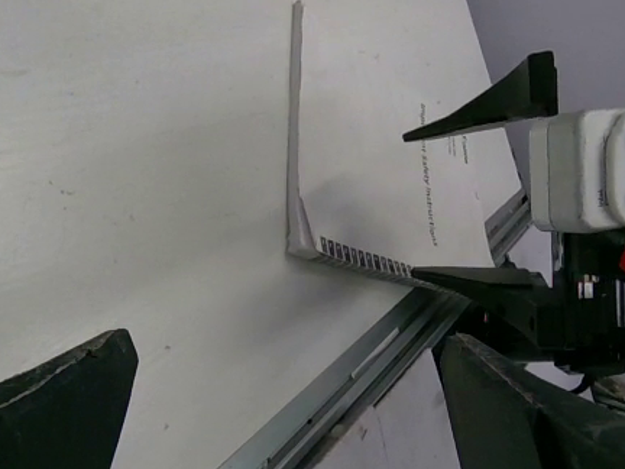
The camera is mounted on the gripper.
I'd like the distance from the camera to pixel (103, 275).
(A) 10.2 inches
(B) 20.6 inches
A
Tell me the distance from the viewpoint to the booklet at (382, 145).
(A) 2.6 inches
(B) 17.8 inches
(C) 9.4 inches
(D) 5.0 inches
B
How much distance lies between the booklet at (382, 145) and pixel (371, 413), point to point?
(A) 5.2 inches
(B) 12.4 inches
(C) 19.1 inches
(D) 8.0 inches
D
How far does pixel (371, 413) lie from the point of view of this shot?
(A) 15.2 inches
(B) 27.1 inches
A
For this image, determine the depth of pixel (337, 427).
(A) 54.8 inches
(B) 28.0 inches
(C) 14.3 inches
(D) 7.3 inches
C
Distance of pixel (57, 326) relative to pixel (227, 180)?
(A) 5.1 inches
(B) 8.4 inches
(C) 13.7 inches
A
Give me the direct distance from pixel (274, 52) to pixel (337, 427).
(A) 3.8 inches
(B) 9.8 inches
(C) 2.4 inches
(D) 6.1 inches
B
